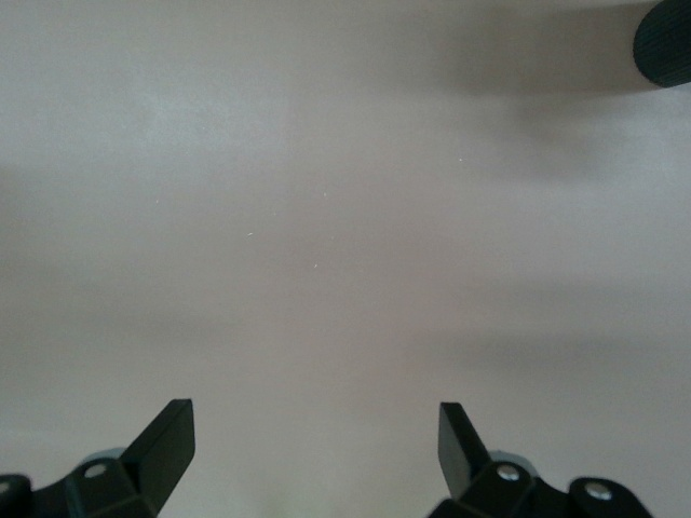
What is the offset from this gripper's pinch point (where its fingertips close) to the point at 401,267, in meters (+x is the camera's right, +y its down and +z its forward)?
(0.080, -0.051, 0.386)

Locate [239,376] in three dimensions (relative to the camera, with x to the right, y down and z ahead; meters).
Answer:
(-0.156, 0.165, 0.595)

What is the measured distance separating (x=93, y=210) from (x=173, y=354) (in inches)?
8.88

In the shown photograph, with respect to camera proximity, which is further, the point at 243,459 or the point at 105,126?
the point at 243,459

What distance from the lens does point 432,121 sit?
51.3 cm

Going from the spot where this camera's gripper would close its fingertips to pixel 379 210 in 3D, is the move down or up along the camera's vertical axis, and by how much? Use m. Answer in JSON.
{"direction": "up", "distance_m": 0.124}

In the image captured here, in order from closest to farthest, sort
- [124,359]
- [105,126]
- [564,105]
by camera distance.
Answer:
[564,105] → [105,126] → [124,359]

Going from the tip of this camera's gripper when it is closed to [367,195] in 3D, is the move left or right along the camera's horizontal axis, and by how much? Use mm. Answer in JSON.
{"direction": "right", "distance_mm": 36}

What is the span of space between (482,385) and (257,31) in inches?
21.43

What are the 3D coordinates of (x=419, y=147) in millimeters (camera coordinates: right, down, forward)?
(89, -141, 520)

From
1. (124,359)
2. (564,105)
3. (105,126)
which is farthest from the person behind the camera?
(124,359)

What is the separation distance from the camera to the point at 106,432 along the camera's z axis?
62.6 centimetres

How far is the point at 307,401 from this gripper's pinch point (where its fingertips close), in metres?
0.46

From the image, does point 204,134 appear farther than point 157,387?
No

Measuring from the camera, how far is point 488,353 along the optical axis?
565 millimetres

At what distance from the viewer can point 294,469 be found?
61.8cm

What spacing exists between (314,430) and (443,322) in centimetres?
24.3

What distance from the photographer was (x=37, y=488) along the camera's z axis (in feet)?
2.14

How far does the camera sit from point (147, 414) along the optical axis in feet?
2.02

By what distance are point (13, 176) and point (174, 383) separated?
14.08 inches

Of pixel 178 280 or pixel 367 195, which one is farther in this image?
pixel 178 280

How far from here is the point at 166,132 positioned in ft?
1.76

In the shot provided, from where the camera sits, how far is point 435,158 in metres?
0.52

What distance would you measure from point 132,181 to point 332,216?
0.27 meters

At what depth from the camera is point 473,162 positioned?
1.704 feet

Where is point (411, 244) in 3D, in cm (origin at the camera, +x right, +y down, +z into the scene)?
(8.3, -2.1, 54.3)

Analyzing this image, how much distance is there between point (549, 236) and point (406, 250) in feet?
0.60
